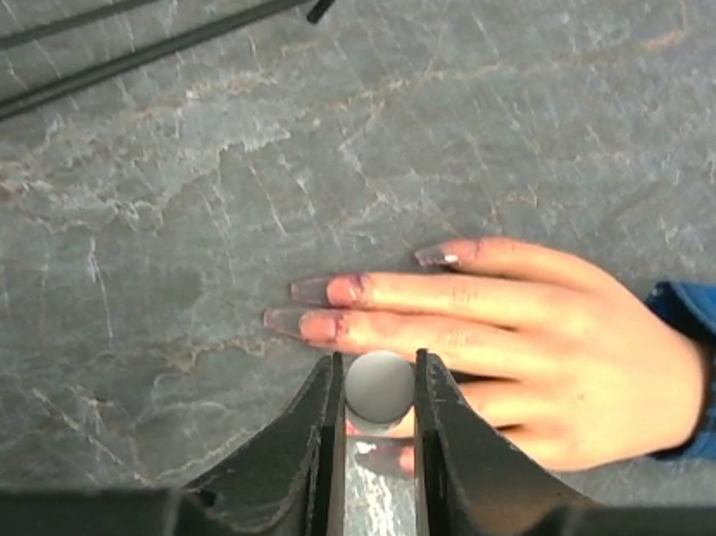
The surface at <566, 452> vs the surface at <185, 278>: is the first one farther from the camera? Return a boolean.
true
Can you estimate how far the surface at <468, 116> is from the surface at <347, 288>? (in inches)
4.9 inches
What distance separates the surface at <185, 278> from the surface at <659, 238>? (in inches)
10.7 inches
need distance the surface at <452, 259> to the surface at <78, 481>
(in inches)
5.8 inches
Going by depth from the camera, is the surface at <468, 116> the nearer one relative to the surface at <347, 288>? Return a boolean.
false
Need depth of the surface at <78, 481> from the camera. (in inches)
6.8 inches
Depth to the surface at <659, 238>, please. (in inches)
14.4 inches
